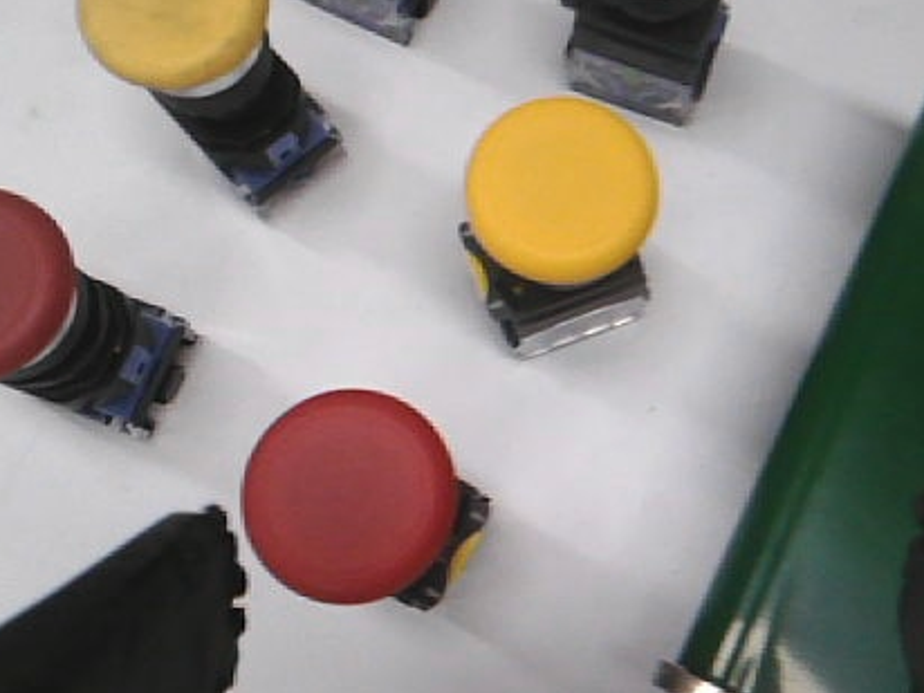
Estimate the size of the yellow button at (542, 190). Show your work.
True size ≈ 3.7 cm
Edge pixels: (467, 190), (658, 190)
Size in pixels = 658 − 467 = 191 px
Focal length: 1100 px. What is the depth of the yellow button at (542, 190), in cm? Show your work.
Depth = focal length × true size ÷ size in pixels = 1100 × 3.7 ÷ 191 = 21.3 cm
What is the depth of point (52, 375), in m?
0.23
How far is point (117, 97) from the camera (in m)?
0.30
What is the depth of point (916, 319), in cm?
21.5
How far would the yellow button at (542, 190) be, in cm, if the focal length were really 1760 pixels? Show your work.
Depth = focal length × true size ÷ size in pixels = 1760 × 3.7 ÷ 191 = 34.1 cm
